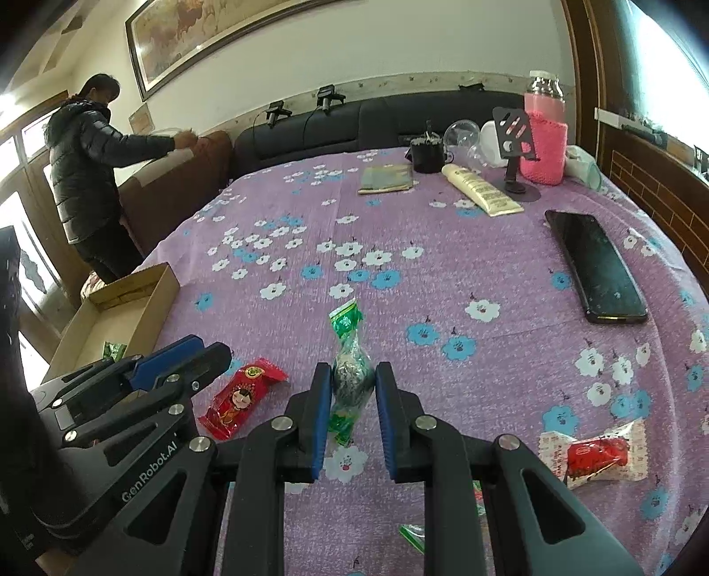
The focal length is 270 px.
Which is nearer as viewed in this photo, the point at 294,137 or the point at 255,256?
the point at 255,256

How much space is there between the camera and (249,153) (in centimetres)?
137.3

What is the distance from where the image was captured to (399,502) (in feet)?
0.363

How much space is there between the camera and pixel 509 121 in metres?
0.268

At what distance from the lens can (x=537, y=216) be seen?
260mm

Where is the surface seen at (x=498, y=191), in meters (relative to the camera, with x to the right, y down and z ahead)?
(0.182, -0.136, 0.290)

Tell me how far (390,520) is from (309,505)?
0.145 feet

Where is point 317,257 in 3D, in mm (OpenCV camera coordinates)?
(-37, -43, 279)

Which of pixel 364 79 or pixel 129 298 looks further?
pixel 364 79

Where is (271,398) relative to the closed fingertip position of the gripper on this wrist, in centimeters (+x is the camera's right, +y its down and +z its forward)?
(-5.7, 3.1, 4.2)

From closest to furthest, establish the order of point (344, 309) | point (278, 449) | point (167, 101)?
point (278, 449), point (344, 309), point (167, 101)

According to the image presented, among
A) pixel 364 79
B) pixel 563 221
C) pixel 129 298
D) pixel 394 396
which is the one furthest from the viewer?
pixel 364 79

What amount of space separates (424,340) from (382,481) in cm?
9.9

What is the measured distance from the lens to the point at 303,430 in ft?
0.242

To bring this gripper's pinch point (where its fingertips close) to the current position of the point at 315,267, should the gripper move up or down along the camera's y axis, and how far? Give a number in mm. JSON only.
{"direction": "up", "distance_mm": 68}

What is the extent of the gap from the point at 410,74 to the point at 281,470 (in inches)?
67.22

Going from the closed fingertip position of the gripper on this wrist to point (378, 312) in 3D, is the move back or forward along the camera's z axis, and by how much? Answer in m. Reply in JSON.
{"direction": "forward", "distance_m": 0.081}

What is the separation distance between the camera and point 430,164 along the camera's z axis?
1.310 ft

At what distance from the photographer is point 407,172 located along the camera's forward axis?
0.407 meters

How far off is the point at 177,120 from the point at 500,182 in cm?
230.2

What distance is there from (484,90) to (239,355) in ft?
5.290

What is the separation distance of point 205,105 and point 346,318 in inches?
84.73

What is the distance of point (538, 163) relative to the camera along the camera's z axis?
0.991 feet

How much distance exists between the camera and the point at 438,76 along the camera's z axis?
1082 millimetres

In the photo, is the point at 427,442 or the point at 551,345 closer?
the point at 427,442

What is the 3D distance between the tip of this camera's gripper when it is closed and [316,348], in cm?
7.3

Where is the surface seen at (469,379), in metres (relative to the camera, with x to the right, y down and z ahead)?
(0.072, 0.050, 0.155)
